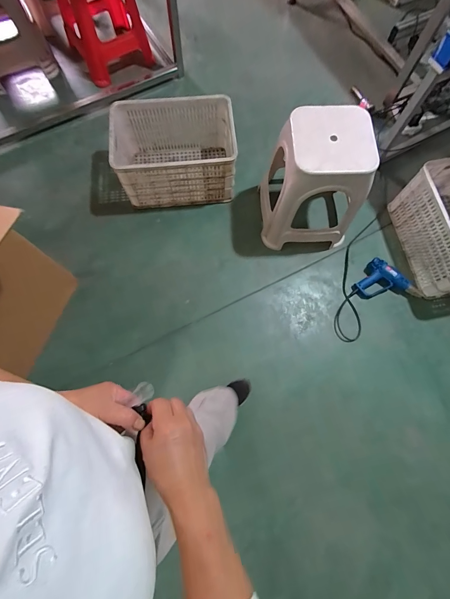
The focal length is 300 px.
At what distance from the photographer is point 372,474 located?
3.679ft

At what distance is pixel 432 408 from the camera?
3.825 ft

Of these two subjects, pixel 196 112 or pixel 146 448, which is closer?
pixel 146 448

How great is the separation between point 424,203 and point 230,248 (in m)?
0.866

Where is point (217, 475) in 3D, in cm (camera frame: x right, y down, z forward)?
(-2.9, 70.7, 118.7)

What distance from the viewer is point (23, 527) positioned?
0.174m

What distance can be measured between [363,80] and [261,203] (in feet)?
3.188

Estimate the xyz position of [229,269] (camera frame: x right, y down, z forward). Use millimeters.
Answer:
(23, -140, 1391)

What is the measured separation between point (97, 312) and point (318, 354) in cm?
102.9

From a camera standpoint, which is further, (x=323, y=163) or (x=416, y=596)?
(x=416, y=596)

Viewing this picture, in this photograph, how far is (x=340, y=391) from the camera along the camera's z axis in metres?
1.259

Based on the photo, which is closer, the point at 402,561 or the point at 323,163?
the point at 323,163

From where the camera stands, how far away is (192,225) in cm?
144.9

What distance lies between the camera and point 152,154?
156.9 centimetres

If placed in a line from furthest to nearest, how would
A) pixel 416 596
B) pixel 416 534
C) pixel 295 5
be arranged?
pixel 295 5, pixel 416 534, pixel 416 596

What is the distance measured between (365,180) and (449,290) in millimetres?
646

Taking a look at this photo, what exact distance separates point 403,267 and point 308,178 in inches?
32.27

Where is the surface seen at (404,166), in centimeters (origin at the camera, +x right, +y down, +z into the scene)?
(102.1, -75.4, 168.0)

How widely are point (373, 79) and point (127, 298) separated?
5.843 feet

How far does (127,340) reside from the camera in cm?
131.3

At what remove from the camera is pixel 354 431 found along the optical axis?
1204 millimetres

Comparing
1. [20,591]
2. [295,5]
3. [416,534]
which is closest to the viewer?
[20,591]

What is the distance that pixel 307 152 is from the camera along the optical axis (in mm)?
1012
